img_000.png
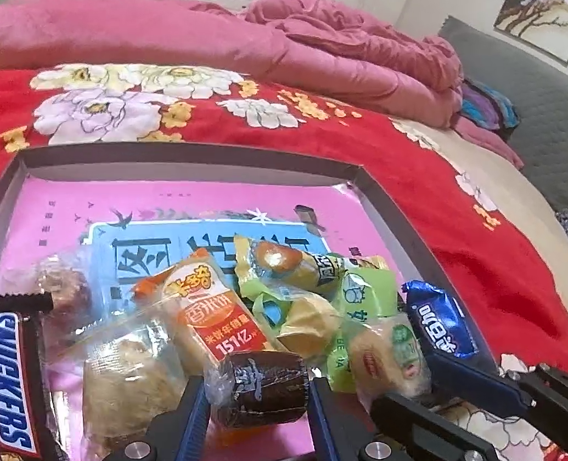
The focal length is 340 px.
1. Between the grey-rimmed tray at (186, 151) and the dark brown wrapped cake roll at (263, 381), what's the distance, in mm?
206 millimeters
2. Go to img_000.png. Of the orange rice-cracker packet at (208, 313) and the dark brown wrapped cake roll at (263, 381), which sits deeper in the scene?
the orange rice-cracker packet
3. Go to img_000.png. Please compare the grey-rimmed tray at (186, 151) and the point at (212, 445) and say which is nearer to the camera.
the point at (212, 445)
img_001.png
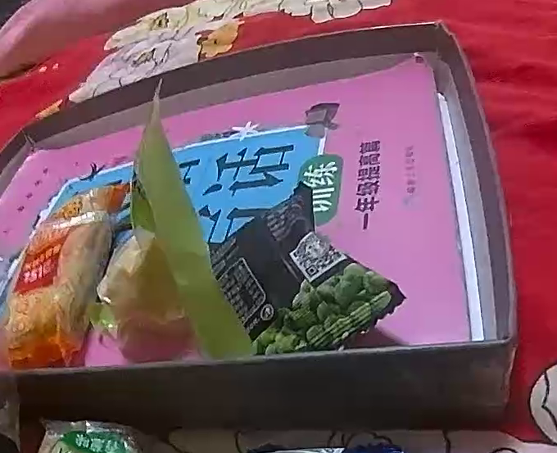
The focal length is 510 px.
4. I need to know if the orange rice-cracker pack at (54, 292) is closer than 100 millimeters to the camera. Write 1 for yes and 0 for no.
0
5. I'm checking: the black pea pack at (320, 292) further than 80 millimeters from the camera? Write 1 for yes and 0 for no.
1
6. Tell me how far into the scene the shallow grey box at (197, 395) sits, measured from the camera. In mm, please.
130 millimeters
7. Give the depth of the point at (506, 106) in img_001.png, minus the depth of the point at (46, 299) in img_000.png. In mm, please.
116 millimeters
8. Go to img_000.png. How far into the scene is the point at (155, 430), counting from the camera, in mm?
75 millimeters
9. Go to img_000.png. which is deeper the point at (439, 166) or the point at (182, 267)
the point at (439, 166)
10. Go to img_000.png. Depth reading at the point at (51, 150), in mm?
207 millimeters
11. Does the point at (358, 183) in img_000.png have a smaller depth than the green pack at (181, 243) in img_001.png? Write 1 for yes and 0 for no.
0
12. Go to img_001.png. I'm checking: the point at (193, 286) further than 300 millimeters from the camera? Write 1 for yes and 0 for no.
0
